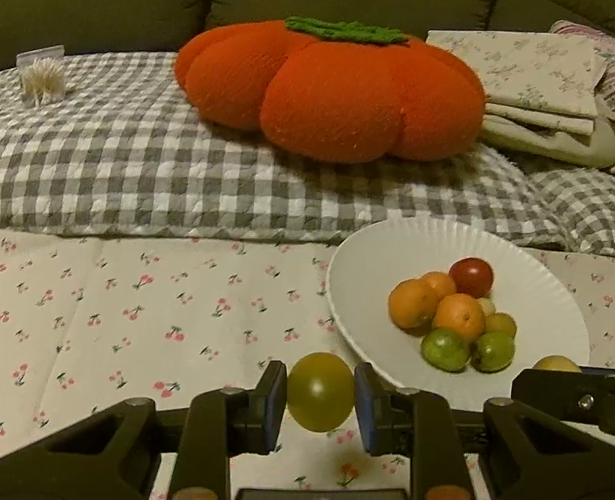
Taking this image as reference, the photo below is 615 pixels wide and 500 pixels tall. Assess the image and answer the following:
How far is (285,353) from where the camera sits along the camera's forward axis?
0.29 meters

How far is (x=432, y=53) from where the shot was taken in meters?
0.45

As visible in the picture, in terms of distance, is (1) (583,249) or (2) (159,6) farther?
(2) (159,6)

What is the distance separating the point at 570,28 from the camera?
64.5cm

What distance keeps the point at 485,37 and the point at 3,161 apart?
2.439 ft

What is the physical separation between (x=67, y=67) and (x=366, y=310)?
0.69m

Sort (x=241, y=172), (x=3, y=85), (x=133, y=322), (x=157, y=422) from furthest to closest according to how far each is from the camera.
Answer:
(x=3, y=85) > (x=241, y=172) > (x=133, y=322) > (x=157, y=422)

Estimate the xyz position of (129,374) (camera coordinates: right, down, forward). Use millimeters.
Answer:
(-121, 82, 265)

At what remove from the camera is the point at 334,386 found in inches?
5.86

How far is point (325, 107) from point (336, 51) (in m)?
0.08

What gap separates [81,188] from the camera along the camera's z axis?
0.36 meters

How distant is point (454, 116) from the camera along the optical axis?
391mm

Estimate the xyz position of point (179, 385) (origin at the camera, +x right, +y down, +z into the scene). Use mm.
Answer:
(-84, 88, 263)

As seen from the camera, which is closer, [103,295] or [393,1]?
[103,295]

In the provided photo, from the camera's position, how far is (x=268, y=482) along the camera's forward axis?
8.49 inches

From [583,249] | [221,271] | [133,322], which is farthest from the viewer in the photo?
[583,249]

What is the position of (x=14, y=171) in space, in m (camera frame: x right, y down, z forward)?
(-0.295, -0.082, 0.356)

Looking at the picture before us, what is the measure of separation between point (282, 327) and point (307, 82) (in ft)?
0.68

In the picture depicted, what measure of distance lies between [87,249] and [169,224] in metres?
0.08

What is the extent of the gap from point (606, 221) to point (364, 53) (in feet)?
1.17

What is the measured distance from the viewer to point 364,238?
35.3 centimetres

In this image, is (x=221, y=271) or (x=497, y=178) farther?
(x=497, y=178)

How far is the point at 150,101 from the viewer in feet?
1.57
